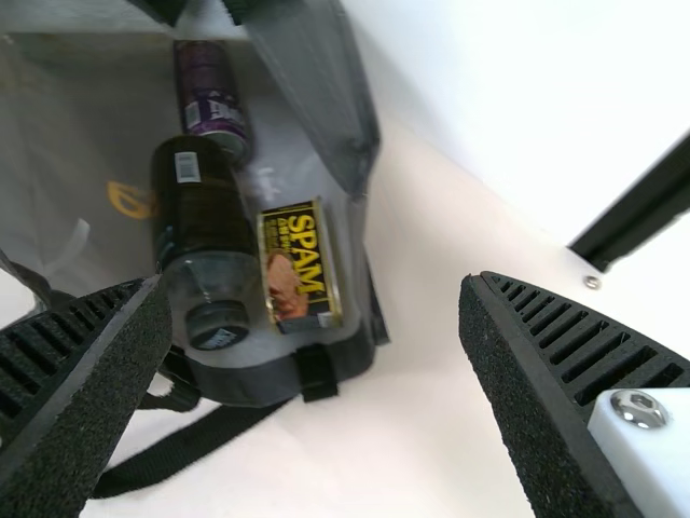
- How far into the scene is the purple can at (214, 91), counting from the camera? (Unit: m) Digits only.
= 0.356
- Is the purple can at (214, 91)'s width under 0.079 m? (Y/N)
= Y
